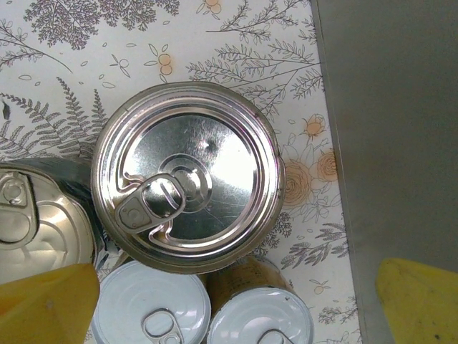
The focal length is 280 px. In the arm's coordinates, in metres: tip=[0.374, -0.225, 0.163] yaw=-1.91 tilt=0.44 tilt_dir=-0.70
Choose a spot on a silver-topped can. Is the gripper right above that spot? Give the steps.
Silver-topped can: pixel (51, 231)
Spot straight below the gripper: (223, 244)
Gap right in the picture ~ -0.075 m
Gap up in the picture ~ 0.009 m
Picture right, in the arm's axes = (cos(yaw), sin(yaw)) = (cos(-1.91), sin(-1.91)) = (-0.333, -0.943)
Picture up, in the arm's axes = (-sin(yaw), cos(yaw)) = (0.943, -0.333)
Move = gap right * picture right + gap up * picture up = -0.075 * (-0.333, -0.943) + 0.009 * (0.943, -0.333) = (0.033, 0.068) m
Goal = tip + move = (0.374, -0.225) + (0.033, 0.068) = (0.407, -0.157) m
Distance to move = sqrt(0.033**2 + 0.068**2) = 0.076 m
Lined up (within 0.02 m)? 0.076 >= 0.02, so no
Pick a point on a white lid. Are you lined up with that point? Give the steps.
White lid: pixel (258, 311)
Spot straight below the gripper: (223, 244)
Gap right in the picture ~ 0.029 m
Gap up in the picture ~ -0.062 m
Picture right, in the arm's axes = (cos(yaw), sin(yaw)) = (cos(-1.91), sin(-1.91)) = (-0.333, -0.943)
Picture up, in the arm's axes = (-sin(yaw), cos(yaw)) = (0.943, -0.333)
Move = gap right * picture right + gap up * picture up = 0.029 * (-0.333, -0.943) + (-0.062) * (0.943, -0.333) = (-0.068, -0.007) m
Goal = tip + move = (0.374, -0.225) + (-0.068, -0.007) = (0.306, -0.232) m
Distance to move = sqrt((-0.068)**2 + (-0.007)**2) = 0.068 m
Lined up (within 0.02 m)? 0.068 >= 0.02, so no
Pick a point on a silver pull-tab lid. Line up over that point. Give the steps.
Silver pull-tab lid: pixel (158, 201)
Spot straight below the gripper: (223, 244)
Gap right in the picture ~ -0.029 m
Gap up in the picture ~ 0.022 m
Picture right, in the arm's axes = (cos(yaw), sin(yaw)) = (cos(-1.91), sin(-1.91)) = (-0.333, -0.943)
Picture up, in the arm's axes = (-sin(yaw), cos(yaw)) = (0.943, -0.333)
Move = gap right * picture right + gap up * picture up = -0.029 * (-0.333, -0.943) + 0.022 * (0.943, -0.333) = (0.030, 0.020) m
Goal = tip + move = (0.374, -0.225) + (0.030, 0.020) = (0.404, -0.205) m
Distance to move = sqrt(0.030**2 + 0.020**2) = 0.036 m
Lined up to begin with (within 0.02 m)? 0.036 >= 0.02, so no
